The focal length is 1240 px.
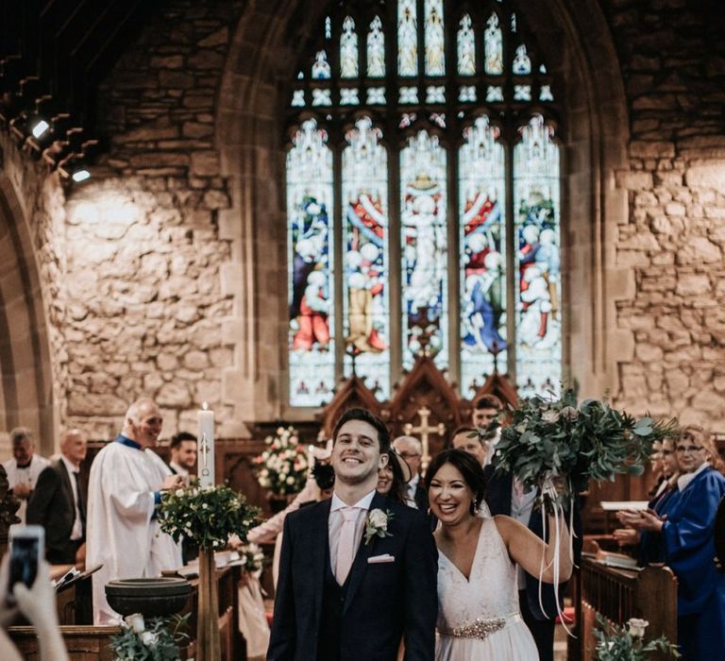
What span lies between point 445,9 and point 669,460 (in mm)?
7059

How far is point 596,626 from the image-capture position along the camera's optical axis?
6.36 m

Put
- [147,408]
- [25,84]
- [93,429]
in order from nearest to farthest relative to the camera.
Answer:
[147,408] < [25,84] < [93,429]

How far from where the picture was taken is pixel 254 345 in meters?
11.3

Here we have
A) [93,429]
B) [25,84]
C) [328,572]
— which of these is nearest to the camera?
[328,572]

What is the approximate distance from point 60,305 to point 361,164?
125 inches

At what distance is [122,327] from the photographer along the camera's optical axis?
444 inches

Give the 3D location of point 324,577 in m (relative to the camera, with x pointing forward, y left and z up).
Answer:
(3.57, 0.11, -0.71)

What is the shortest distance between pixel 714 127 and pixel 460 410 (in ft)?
11.5

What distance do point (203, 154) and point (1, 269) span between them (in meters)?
2.41

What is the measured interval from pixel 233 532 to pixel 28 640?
0.82 meters

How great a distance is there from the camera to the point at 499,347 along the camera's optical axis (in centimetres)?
1176

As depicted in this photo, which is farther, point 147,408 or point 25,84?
point 25,84

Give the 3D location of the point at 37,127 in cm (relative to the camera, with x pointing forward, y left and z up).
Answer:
(943, 248, 155)

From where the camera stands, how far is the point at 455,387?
11086 mm

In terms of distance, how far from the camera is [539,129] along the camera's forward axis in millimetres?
12039

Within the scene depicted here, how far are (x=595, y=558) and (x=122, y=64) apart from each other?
23.2 feet

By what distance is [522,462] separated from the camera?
3.88 meters

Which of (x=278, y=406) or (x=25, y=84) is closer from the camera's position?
(x=25, y=84)

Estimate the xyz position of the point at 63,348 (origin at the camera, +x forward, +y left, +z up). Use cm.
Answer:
(1109, 268, -17)

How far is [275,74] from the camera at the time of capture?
11.7m

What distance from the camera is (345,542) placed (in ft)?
11.9
